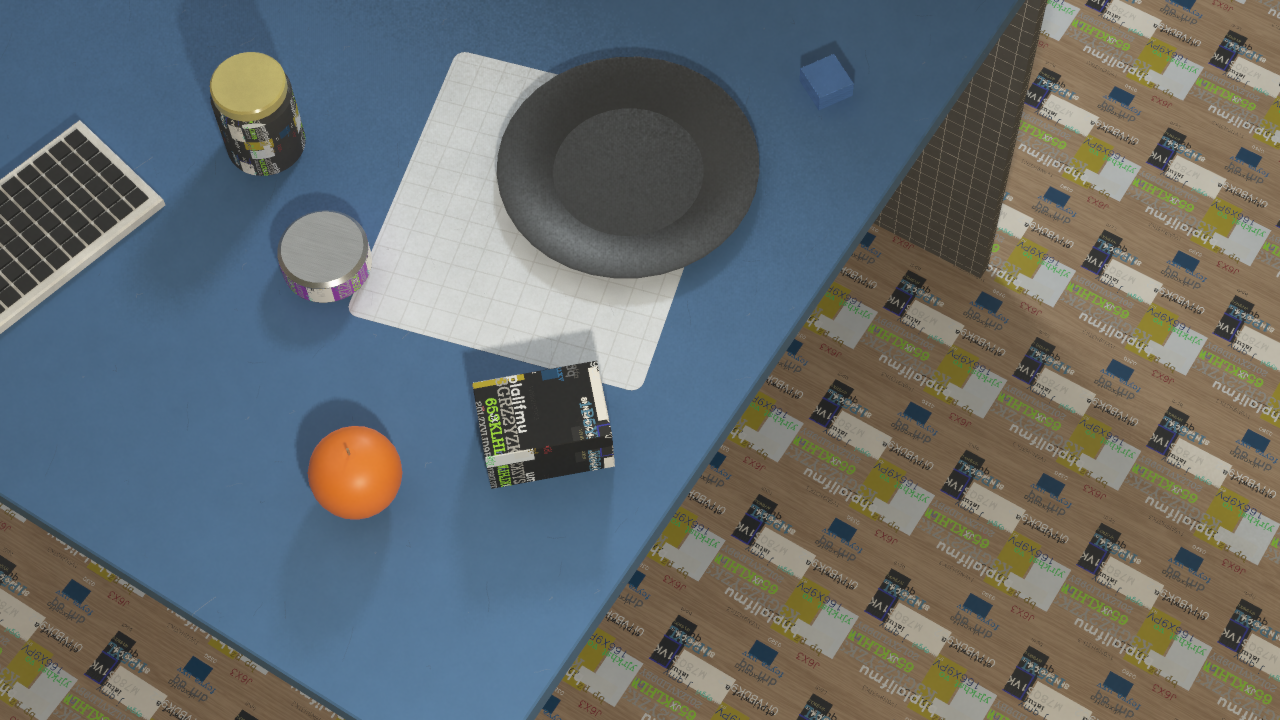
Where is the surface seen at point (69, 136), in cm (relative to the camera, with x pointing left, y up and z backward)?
(55.3, 21.7, -218.2)

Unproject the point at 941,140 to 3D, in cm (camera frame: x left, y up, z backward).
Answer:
(-34.9, 25.4, -261.0)

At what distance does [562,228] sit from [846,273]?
76.3cm

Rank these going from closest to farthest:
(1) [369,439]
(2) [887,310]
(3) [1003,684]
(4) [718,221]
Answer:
1. (1) [369,439]
2. (4) [718,221]
3. (3) [1003,684]
4. (2) [887,310]

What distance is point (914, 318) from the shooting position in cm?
278.3

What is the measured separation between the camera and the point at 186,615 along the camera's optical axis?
197.9 cm

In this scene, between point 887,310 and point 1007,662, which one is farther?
point 887,310

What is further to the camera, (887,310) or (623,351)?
(887,310)

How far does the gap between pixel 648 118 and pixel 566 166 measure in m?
0.096

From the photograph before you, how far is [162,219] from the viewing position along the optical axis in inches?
84.85

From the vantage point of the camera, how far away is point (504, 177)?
2.150 meters

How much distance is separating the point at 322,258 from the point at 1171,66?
4.403ft

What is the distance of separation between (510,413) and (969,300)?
97.7cm

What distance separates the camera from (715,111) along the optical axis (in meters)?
2.182

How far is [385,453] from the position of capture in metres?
1.962

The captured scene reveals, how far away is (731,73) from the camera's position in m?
2.217

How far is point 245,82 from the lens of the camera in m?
2.096
